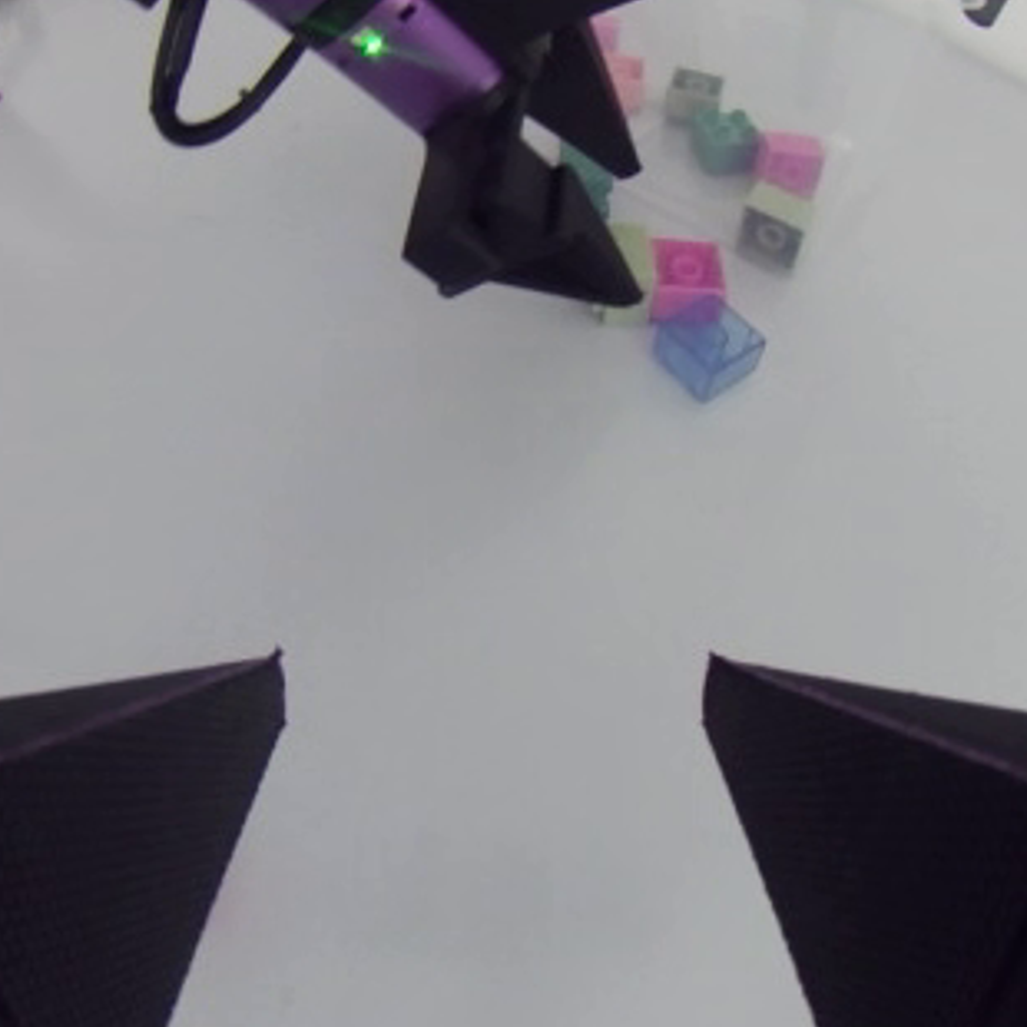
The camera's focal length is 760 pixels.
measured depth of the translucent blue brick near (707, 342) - 282 mm
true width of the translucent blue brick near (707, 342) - 35 mm
